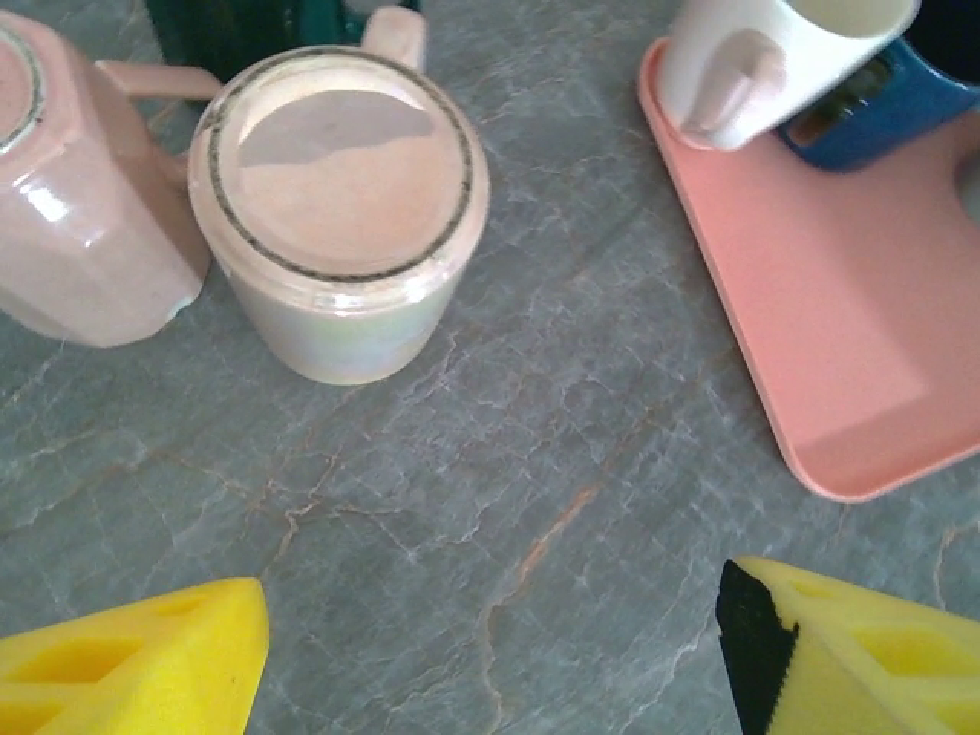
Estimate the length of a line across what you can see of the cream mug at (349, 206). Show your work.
True size ≈ 8.1 cm
Endpoints: (223, 266), (479, 146)
Apparent size = √((479 - 223)² + (266 - 146)²) = 283 px
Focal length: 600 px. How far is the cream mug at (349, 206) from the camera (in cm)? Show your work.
Depth = focal length × true size / apparent size = 600 × 8.1 / 283 = 17.2 cm
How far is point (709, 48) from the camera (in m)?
0.267
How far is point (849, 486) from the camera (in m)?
0.310
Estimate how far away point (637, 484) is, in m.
0.290
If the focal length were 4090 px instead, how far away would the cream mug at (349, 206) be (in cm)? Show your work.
Depth = focal length × true size / apparent size = 4090 × 8.1 / 283 = 117.1 cm
